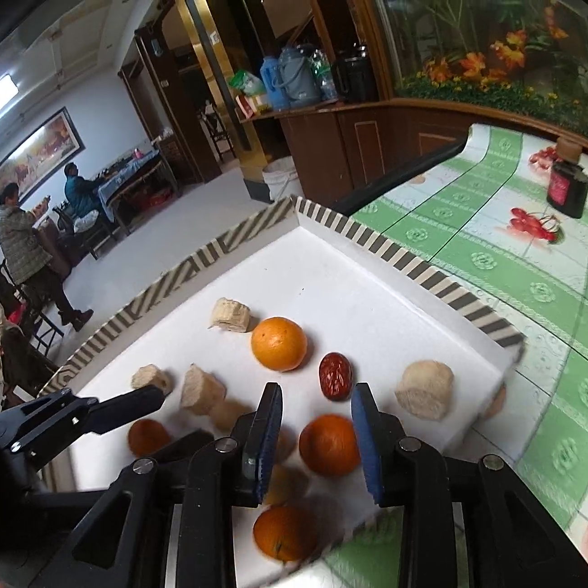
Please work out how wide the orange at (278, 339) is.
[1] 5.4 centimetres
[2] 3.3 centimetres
[2] 3.3 centimetres
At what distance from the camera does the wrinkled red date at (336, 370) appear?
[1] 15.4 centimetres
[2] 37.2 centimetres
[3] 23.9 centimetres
[1] 15.4 centimetres
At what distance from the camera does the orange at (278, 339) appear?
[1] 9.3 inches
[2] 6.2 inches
[2] 6.2 inches
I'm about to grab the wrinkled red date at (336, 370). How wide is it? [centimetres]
1.9 centimetres
